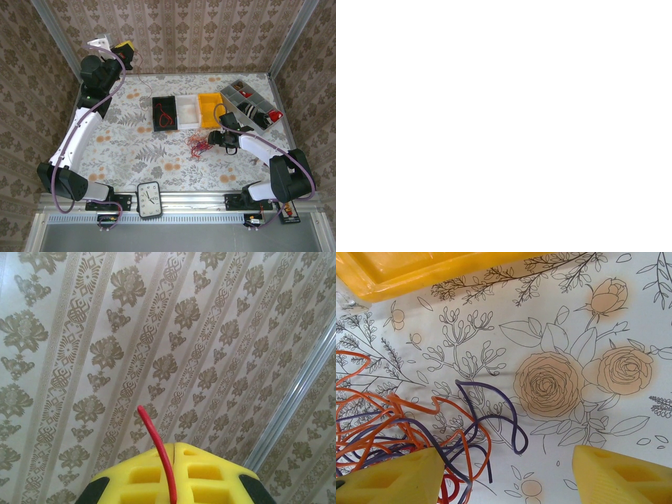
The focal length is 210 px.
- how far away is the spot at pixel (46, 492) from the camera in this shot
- I'd say 49.1 cm.
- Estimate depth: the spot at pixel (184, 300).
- 43.9 cm, roughly.
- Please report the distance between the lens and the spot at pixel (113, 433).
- It's 50.7 cm away.
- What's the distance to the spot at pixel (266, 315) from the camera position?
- It's about 56.2 cm away.
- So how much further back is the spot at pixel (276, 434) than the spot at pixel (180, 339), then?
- 33.3 cm.
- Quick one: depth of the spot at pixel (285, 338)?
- That's 63.9 cm.
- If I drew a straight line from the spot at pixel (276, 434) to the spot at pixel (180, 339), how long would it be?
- It comes to 60.8 cm.
